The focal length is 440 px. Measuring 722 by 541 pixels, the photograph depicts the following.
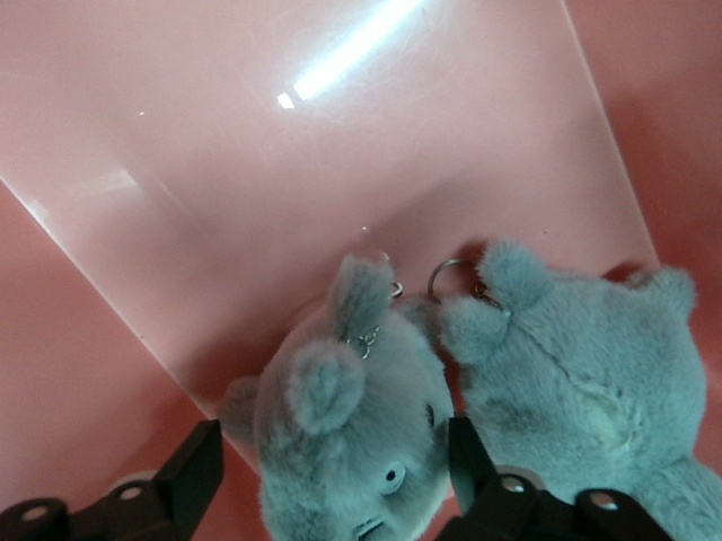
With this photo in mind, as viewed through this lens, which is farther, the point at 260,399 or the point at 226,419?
the point at 226,419

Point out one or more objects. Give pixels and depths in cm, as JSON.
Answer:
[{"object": "grey plush toy", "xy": [327, 373], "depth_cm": 10.7}]

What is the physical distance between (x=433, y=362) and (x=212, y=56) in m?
0.138

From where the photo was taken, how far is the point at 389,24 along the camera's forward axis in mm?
159

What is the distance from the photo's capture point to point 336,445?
120 millimetres

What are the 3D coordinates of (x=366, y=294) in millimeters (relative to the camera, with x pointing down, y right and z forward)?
(6, 1, 125)

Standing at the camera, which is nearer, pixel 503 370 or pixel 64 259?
pixel 503 370

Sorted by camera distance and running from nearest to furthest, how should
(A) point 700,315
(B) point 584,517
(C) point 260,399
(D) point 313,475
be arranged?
(B) point 584,517 < (D) point 313,475 < (C) point 260,399 < (A) point 700,315

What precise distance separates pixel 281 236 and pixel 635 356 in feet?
0.448

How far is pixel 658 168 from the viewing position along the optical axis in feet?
0.539

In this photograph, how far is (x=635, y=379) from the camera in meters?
0.138

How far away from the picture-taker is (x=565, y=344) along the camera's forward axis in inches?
5.76

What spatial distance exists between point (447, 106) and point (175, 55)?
0.338 feet

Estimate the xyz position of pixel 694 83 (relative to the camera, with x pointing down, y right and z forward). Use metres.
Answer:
(-0.057, 0.101, 0.131)

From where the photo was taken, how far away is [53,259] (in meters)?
0.174

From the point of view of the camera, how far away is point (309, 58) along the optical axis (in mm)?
161

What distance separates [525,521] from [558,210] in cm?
13.1

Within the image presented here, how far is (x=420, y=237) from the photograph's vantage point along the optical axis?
0.611ft
